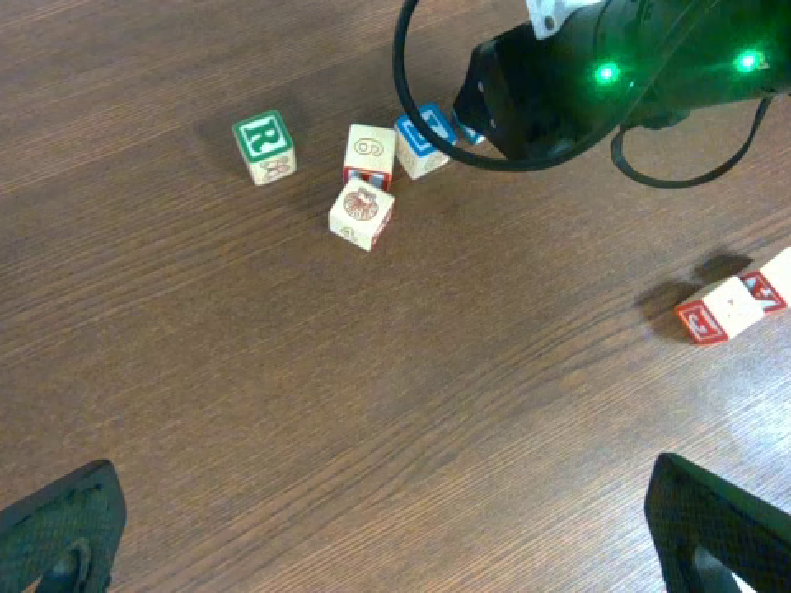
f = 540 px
Operator: Please check if the pale block at <363, 208>'s width goes beyond 50 millimetres. Format: JSON
Robot: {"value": false}
